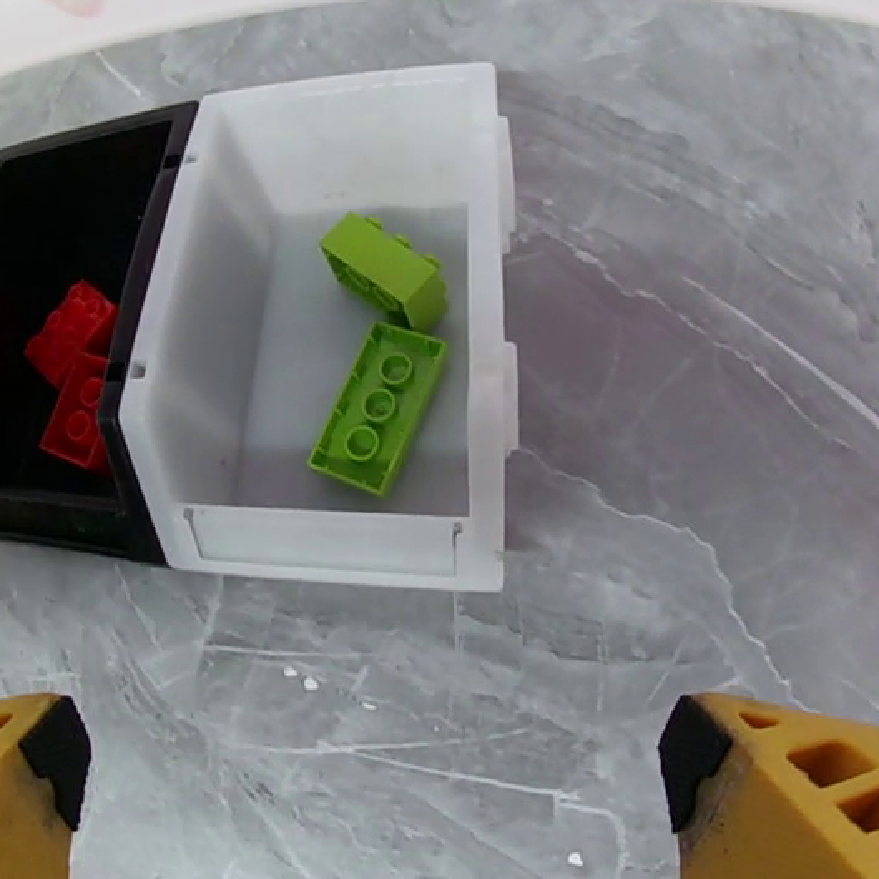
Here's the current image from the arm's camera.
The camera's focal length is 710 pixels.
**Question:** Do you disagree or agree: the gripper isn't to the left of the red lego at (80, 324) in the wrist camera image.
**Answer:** Agree

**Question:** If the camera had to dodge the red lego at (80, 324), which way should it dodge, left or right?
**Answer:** Right

